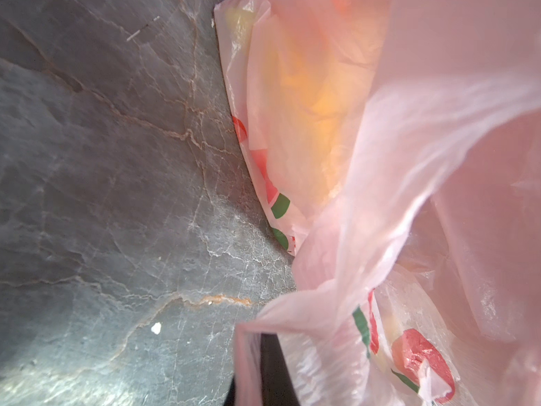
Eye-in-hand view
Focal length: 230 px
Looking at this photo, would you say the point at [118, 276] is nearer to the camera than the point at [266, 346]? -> Nope
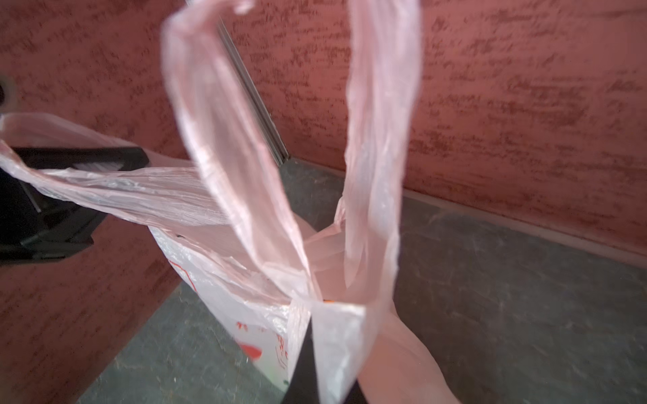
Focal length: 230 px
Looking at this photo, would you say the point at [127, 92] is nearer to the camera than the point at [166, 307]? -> Yep
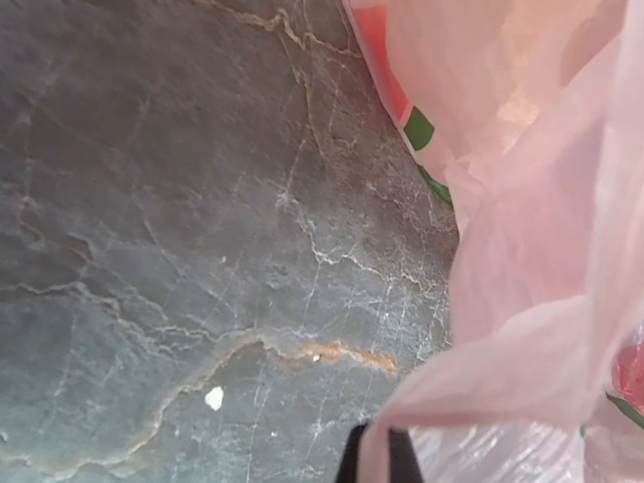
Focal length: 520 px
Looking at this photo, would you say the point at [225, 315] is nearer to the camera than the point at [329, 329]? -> Yep
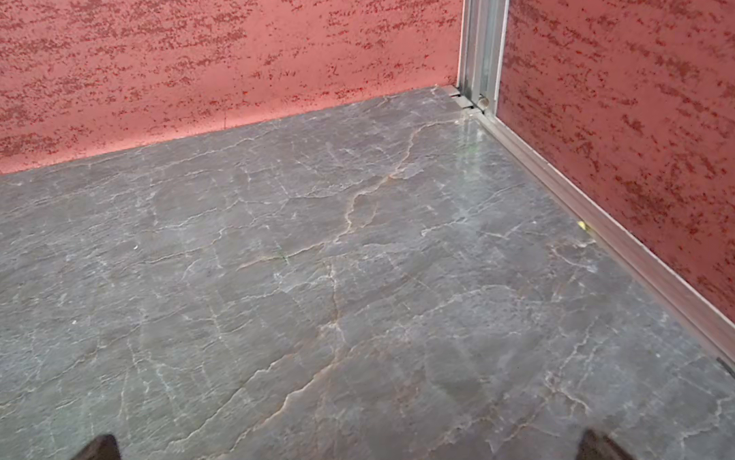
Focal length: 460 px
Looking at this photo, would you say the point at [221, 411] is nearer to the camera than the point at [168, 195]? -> Yep
